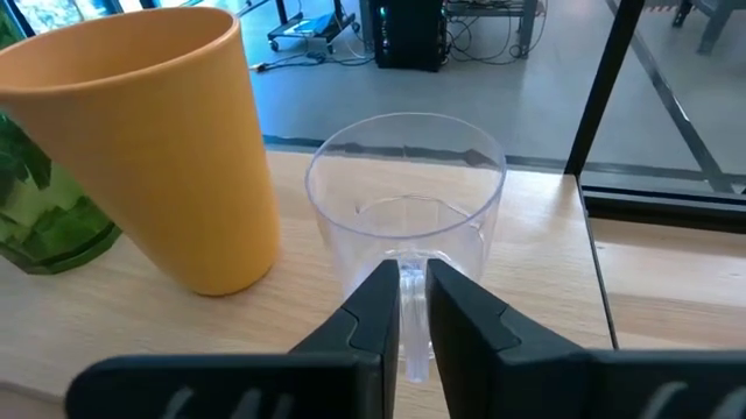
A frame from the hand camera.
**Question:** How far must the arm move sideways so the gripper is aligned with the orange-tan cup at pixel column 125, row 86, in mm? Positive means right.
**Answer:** -90

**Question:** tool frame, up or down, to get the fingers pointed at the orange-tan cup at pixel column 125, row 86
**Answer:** up

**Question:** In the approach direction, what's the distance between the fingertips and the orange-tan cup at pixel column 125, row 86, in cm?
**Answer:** 2.6

